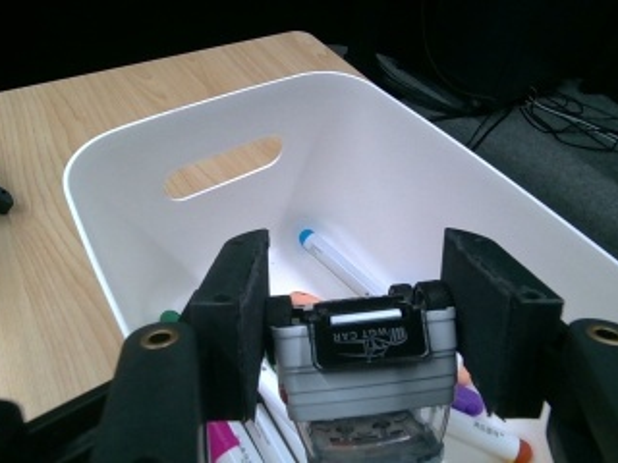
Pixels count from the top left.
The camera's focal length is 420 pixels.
(1) Find out if the bin at x=153, y=136 is farther than 6 inches from the camera
(yes/no)
Solution: yes
(2) In three-dimensional space, how far apart are the label at x=365, y=357 and the bin at x=153, y=136?
Solution: roughly 7.1 inches
(3) Say which is nearer to the lens: the point at x=360, y=145 or the label at x=365, y=357.
Solution: the label at x=365, y=357
(4) Along the viewing direction, how far away is the point at x=603, y=161?
Solution: roughly 59.1 inches
(5) Find the distance between the point at x=60, y=313 and the point at x=518, y=197.
Solution: roughly 12.1 inches
(6) Report the depth value at the point at x=60, y=313.
Solution: roughly 12.0 inches
